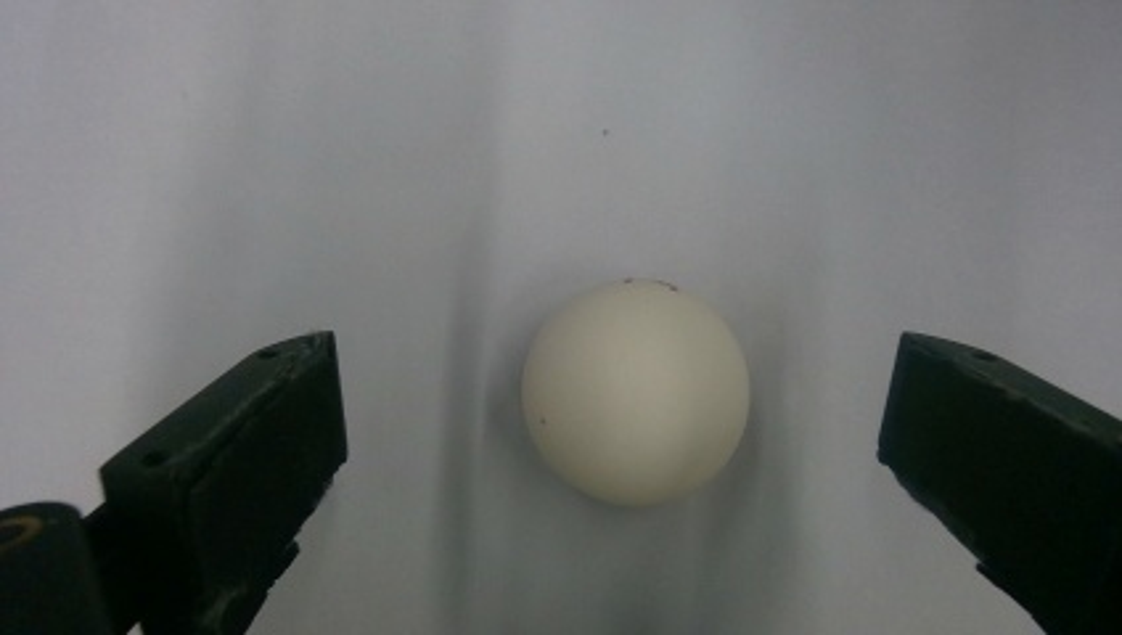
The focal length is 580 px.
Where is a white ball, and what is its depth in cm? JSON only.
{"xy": [636, 369], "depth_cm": 8.8}
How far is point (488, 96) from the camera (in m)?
0.134
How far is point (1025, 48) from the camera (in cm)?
12.5
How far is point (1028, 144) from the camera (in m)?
0.123
